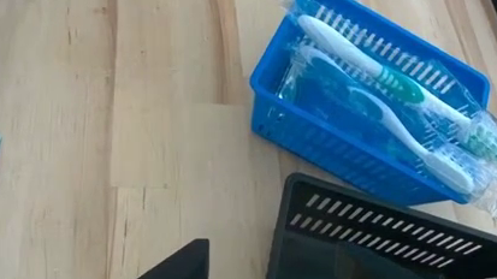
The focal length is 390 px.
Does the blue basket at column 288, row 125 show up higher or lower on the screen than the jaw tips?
higher
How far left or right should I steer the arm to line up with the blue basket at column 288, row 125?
right by 2 centimeters
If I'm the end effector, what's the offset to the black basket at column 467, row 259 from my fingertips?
right by 13 centimeters, down by 8 centimeters, forward by 12 centimeters
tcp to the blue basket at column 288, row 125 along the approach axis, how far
15 centimeters
